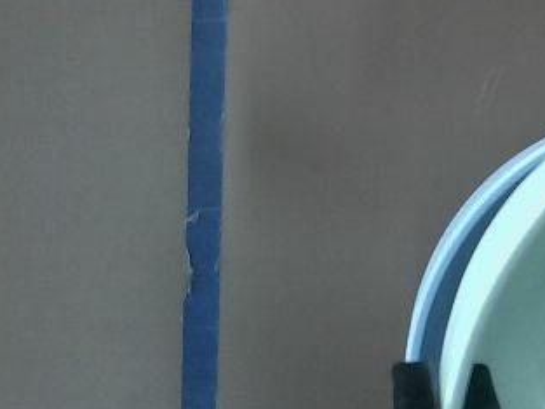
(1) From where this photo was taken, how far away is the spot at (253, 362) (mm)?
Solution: 251 mm.
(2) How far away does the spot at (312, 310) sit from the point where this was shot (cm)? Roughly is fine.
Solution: 25 cm.
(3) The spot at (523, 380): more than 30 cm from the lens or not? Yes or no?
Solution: No.
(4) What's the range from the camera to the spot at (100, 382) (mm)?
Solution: 253 mm.
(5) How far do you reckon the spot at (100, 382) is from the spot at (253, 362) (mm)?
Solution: 45 mm.
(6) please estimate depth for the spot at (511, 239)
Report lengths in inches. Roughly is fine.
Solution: 6 in.
